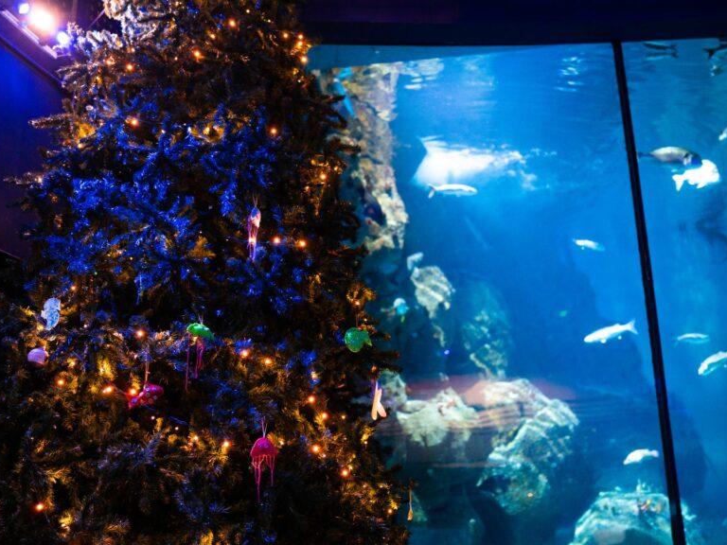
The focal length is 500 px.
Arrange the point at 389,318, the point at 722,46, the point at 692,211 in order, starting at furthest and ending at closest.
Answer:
the point at 692,211 > the point at 389,318 > the point at 722,46

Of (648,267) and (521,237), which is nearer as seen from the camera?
(648,267)

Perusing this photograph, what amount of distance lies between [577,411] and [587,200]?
14.9 m

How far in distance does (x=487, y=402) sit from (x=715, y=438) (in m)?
20.5

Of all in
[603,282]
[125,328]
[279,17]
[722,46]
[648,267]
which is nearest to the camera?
[125,328]

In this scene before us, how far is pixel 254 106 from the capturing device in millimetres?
2285

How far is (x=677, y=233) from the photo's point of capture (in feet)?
96.8

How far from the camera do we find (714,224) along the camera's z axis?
2349cm

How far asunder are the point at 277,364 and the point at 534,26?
10.6ft

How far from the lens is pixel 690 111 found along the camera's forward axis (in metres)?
13.5

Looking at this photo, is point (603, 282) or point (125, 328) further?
point (603, 282)

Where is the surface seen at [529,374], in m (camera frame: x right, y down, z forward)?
(8.71, 5.33, 25.54)

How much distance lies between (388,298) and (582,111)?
30.3 feet

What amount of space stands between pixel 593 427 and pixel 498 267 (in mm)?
8706

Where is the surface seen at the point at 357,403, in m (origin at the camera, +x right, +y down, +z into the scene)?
(-0.03, 0.68, 2.58)

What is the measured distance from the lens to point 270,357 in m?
2.02

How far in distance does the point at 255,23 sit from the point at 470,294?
48.4ft

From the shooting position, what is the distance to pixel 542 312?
2137cm

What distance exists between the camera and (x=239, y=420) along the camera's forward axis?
1.86m

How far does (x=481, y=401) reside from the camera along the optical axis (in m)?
11.8

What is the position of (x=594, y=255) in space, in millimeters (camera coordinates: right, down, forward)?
(20856, -1492, 43715)

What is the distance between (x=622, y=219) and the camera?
124 feet

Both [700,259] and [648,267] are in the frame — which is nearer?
[648,267]
